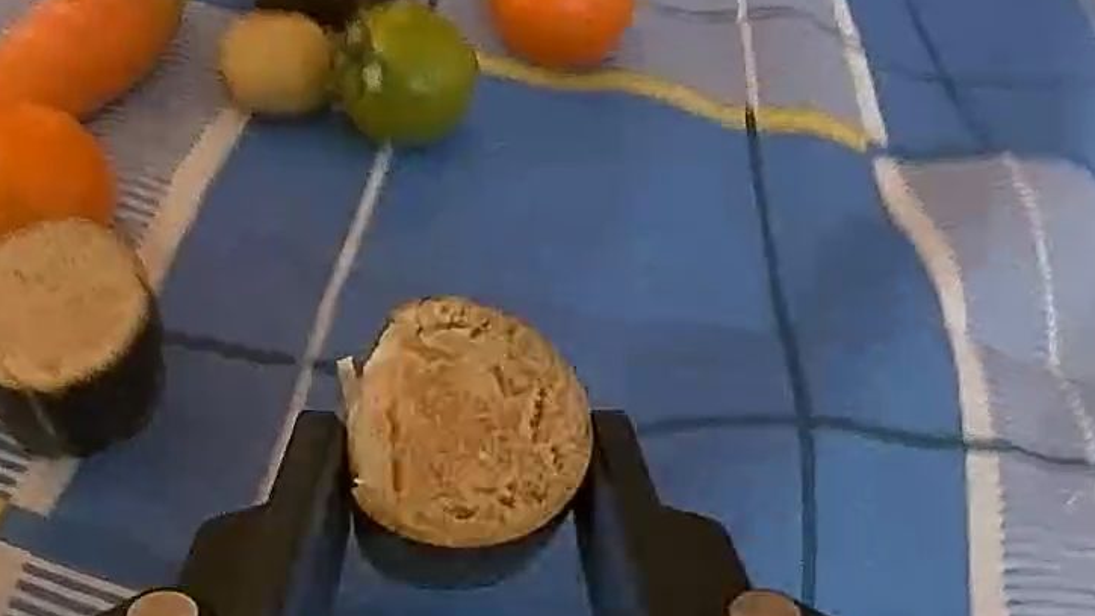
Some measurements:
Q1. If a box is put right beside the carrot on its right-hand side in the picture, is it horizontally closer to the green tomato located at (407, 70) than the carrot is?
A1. yes

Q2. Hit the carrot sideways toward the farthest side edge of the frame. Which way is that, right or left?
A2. right

